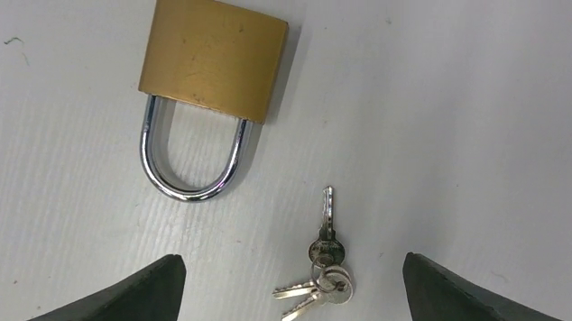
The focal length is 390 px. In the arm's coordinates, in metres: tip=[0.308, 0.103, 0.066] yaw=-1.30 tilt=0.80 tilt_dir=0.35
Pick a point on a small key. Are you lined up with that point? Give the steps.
Small key: at (327, 250)
Spot straight below the gripper: (304, 238)
Gap right in the picture ≈ 0.012 m
Gap up in the picture ≈ -0.005 m
Picture right, in the arm's axes = (cos(yaw), sin(yaw)) = (cos(-1.30), sin(-1.30)) = (0.267, -0.964)
Picture up, in the arm's axes = (-sin(yaw), cos(yaw)) = (0.964, 0.267)
Move = gap right × picture right + gap up × picture up = 0.012 × (0.267, -0.964) + (-0.005) × (0.964, 0.267) = (-0.002, -0.013) m
Target = tip + move = (0.308, 0.103) + (-0.002, -0.013) = (0.306, 0.090) m
Distance to move = √((-0.002)² + (-0.013)²) = 0.013 m
Lined up (within 0.02 m)? 0.013 < 0.02, so yes
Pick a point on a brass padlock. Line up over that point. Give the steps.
Brass padlock: at (216, 42)
Spot straight below the gripper: (304, 238)
Gap right in the picture ≈ -0.041 m
Gap up in the picture ≈ 0.098 m
Picture right, in the arm's axes = (cos(yaw), sin(yaw)) = (cos(-1.30), sin(-1.30)) = (0.267, -0.964)
Picture up, in the arm's axes = (-sin(yaw), cos(yaw)) = (0.964, 0.267)
Move = gap right × picture right + gap up × picture up = -0.041 × (0.267, -0.964) + 0.098 × (0.964, 0.267) = (0.084, 0.066) m
Target = tip + move = (0.308, 0.103) + (0.084, 0.066) = (0.392, 0.169) m
Distance to move = √(0.084² + 0.066²) = 0.107 m
Lined up to begin with (within 0.02 m)? 0.107 ≥ 0.02, so no
